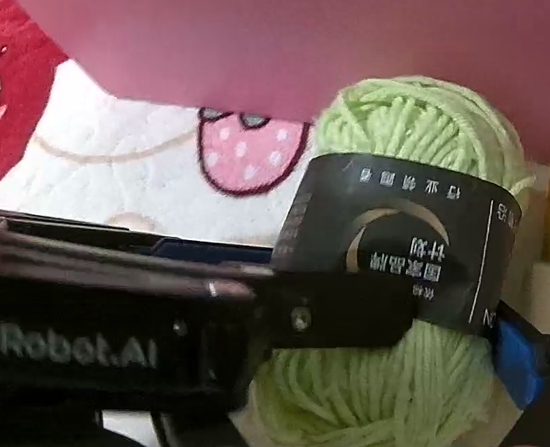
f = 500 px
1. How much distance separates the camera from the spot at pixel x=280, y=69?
Roughly 0.195 meters from the viewpoint.
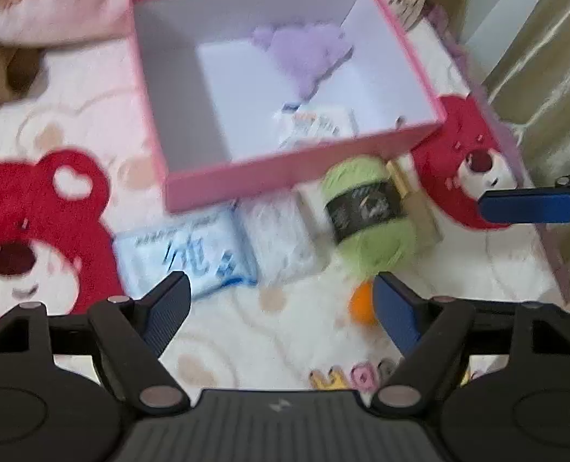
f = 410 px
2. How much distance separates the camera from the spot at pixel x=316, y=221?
Roughly 0.429 meters from the viewpoint.
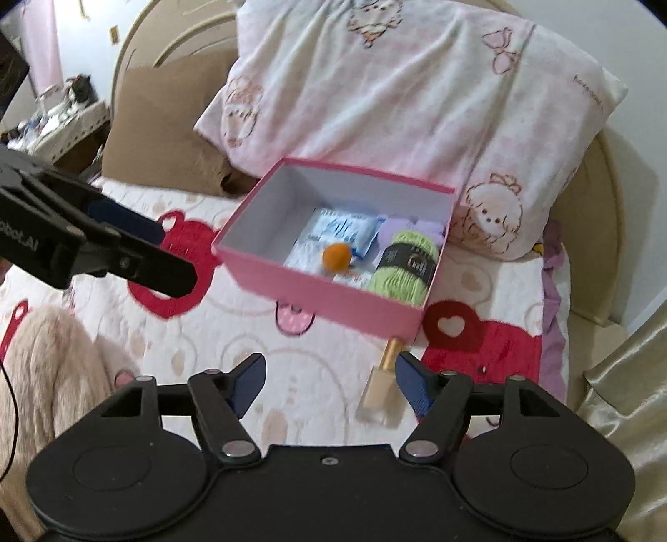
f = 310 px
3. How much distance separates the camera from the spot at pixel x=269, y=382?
Roughly 0.384 meters from the viewpoint.
